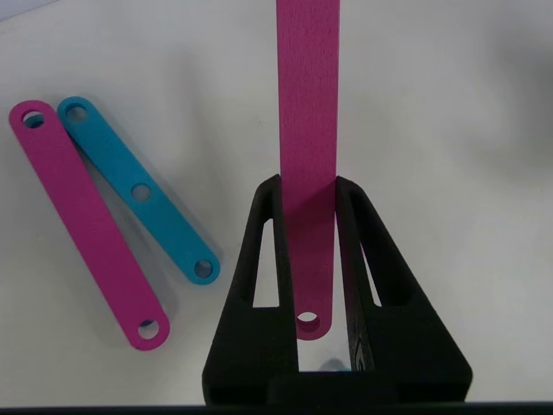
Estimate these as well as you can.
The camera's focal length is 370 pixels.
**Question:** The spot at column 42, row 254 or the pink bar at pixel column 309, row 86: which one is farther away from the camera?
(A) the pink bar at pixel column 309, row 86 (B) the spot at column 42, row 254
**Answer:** B

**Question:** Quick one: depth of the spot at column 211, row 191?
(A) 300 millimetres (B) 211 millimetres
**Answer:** B

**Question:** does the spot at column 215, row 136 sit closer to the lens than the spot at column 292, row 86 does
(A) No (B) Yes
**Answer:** A

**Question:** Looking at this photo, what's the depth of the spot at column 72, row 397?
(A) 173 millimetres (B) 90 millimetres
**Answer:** A

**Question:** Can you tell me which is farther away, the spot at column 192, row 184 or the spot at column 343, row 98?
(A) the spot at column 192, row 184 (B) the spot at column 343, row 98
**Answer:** B

